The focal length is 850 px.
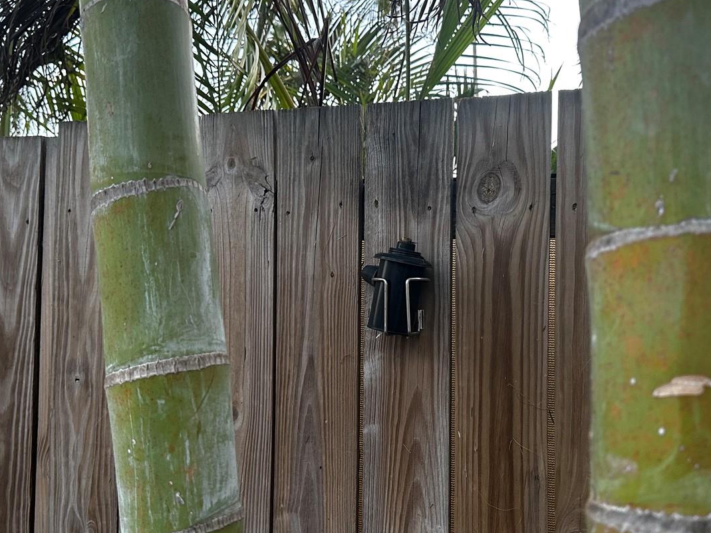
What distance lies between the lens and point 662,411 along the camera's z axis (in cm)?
53

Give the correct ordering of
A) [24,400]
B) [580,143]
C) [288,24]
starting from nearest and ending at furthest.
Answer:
[580,143], [24,400], [288,24]

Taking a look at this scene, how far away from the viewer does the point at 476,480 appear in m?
1.84

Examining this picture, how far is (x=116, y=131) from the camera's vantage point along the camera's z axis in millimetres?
929

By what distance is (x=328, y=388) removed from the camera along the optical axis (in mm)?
1958

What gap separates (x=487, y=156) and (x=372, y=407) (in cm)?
62

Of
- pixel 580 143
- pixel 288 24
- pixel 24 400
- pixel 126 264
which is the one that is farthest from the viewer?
pixel 288 24

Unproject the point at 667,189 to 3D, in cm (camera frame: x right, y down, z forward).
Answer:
(20, -5, 54)

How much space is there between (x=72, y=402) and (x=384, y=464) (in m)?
0.80

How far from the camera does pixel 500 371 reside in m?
1.86

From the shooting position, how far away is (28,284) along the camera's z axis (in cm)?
222

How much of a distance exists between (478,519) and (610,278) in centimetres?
138

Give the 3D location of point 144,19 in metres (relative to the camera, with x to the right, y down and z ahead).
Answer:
(-0.22, -0.26, 0.94)

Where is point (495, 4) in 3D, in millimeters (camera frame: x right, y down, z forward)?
(499, -927, 3047)

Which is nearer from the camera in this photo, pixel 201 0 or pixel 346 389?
pixel 346 389

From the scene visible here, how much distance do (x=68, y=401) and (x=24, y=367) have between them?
6.1 inches

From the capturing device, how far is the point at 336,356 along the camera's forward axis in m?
1.96

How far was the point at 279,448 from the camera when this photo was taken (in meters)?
1.97

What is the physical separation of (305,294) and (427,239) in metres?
0.32

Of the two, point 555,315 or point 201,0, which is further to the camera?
point 201,0

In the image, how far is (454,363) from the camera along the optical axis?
1.88m

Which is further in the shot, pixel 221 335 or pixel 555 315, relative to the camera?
pixel 555 315

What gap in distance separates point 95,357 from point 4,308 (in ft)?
0.97
